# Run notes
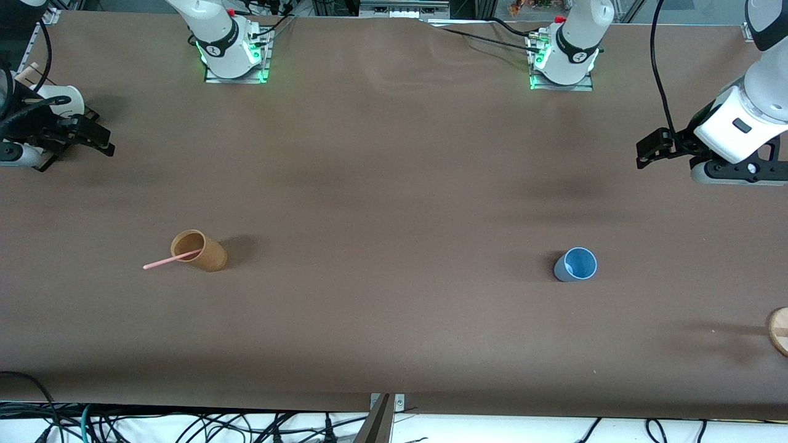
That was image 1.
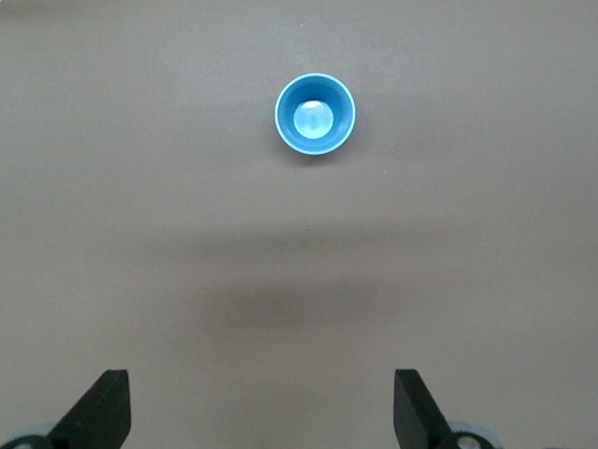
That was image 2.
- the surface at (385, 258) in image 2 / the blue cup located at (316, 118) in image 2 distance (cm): 19.8
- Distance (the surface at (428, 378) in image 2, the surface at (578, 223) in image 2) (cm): 27.7
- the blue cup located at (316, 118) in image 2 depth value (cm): 53.2
